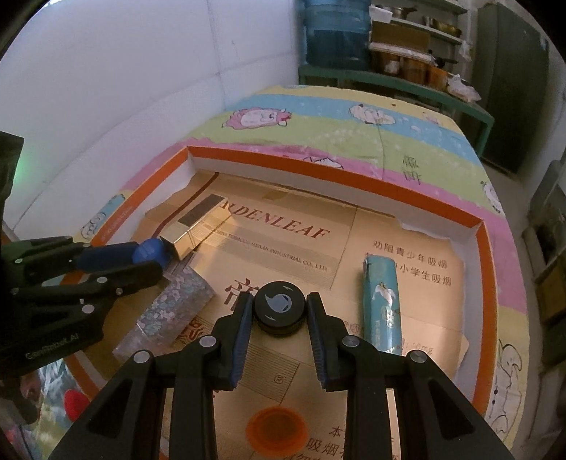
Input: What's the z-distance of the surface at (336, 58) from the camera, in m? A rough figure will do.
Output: 0.66
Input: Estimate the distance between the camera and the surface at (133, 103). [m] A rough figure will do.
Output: 0.23
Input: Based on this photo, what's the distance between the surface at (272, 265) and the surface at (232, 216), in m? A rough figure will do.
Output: 0.06
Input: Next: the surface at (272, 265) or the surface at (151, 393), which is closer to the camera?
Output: surface at (151, 393)
